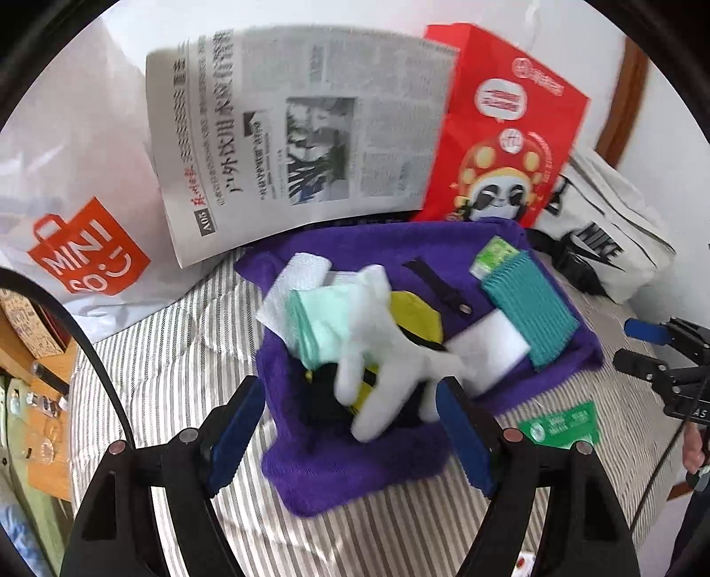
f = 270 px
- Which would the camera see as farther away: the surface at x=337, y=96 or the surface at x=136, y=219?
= surface at x=337, y=96
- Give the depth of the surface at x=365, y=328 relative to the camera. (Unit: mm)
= 172
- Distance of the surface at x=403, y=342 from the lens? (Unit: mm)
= 170
